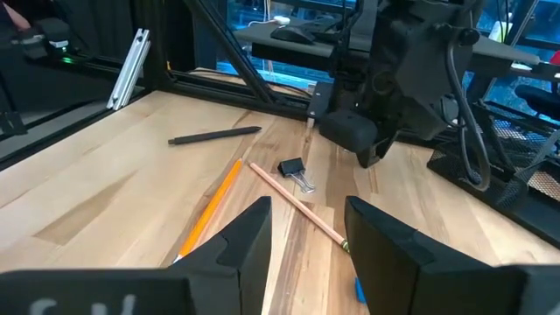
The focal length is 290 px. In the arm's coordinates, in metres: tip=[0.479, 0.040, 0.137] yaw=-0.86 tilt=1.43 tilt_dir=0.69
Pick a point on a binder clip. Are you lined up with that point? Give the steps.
Binder clip: at (290, 166)
Going straight down, the gripper lands: below the picture
Gap right in the picture: about 0.011 m
Gap up in the picture: about 0.231 m
Picture right, in the arm's axes = (cos(yaw), sin(yaw)) = (cos(-0.86), sin(-0.86)) = (0.652, -0.758)
Picture up, in the arm's axes = (-sin(yaw), cos(yaw)) = (0.758, 0.652)
Move = gap right * picture right + gap up * picture up = 0.011 * (0.652, -0.758) + 0.231 * (0.758, 0.652) = (0.182, 0.142) m
Target = tip + move = (0.479, 0.040) + (0.182, 0.142) = (0.661, 0.182) m
Length of the move = sqrt(0.182^2 + 0.142^2) = 0.231 m
Lined up (within 0.02 m)? 0.231 >= 0.02, so no
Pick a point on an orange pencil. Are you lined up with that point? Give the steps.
Orange pencil: at (211, 209)
Going straight down, the gripper lands: below the picture
Gap right in the picture: about -0.071 m
Gap up in the picture: about 0.144 m
Picture right, in the arm's axes = (cos(yaw), sin(yaw)) = (cos(-0.86), sin(-0.86)) = (0.652, -0.758)
Picture up, in the arm's axes = (-sin(yaw), cos(yaw)) = (0.758, 0.652)
Move = gap right * picture right + gap up * picture up = -0.071 * (0.652, -0.758) + 0.144 * (0.758, 0.652) = (0.063, 0.148) m
Target = tip + move = (0.479, 0.040) + (0.063, 0.148) = (0.542, 0.188) m
Length of the move = sqrt(0.063^2 + 0.148^2) = 0.161 m
Lined up (within 0.02 m)? 0.161 >= 0.02, so no
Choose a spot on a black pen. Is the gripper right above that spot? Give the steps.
Black pen: at (189, 139)
Going straight down, the gripper lands: below the picture
Gap right in the picture: about -0.131 m
Gap up in the picture: about 0.274 m
Picture right, in the arm's axes = (cos(yaw), sin(yaw)) = (cos(-0.86), sin(-0.86)) = (0.652, -0.758)
Picture up, in the arm's axes = (-sin(yaw), cos(yaw)) = (0.758, 0.652)
Move = gap right * picture right + gap up * picture up = -0.131 * (0.652, -0.758) + 0.274 * (0.758, 0.652) = (0.122, 0.278) m
Target = tip + move = (0.479, 0.040) + (0.122, 0.278) = (0.601, 0.318) m
Length of the move = sqrt(0.122^2 + 0.278^2) = 0.304 m
Lined up (within 0.02 m)? 0.304 >= 0.02, so no
